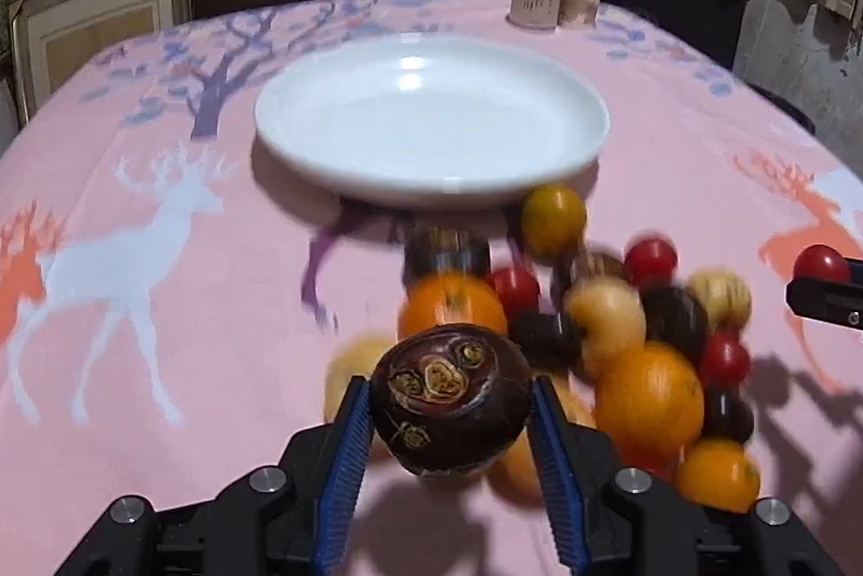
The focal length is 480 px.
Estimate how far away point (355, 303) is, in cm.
23.4
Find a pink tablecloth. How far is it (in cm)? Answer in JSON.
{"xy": [91, 461], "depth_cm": 15.3}
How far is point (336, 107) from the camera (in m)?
0.363
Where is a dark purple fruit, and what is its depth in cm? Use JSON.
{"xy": [452, 400], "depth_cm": 10.5}
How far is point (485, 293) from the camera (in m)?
0.199
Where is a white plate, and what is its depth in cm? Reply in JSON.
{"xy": [433, 126], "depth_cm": 34.9}
